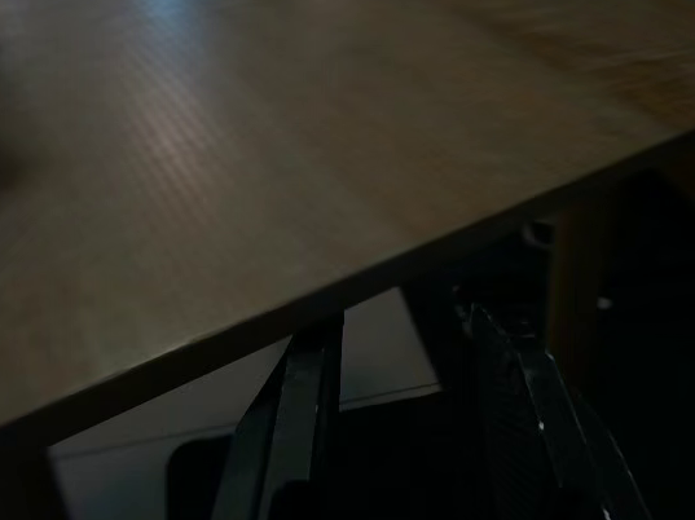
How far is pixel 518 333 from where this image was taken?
0.288 ft

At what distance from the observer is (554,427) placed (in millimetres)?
70

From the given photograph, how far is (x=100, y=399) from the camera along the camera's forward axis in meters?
0.099

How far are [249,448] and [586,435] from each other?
4.6 cm

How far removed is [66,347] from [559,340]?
559 mm

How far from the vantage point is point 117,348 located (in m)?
0.103

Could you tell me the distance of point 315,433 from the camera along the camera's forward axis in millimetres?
71

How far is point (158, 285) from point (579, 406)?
87 millimetres

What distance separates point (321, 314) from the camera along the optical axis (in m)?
0.114

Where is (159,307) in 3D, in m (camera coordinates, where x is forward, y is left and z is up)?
(0.110, 0.039, -0.010)

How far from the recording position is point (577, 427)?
7.0 centimetres

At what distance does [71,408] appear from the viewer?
0.320ft

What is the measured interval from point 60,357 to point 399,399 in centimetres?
78.4

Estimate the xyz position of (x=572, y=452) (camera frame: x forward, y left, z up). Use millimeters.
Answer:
(67, -30, -25)

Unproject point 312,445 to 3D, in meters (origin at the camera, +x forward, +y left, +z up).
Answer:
(0.069, 0.005, -0.025)

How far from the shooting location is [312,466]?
6.7cm
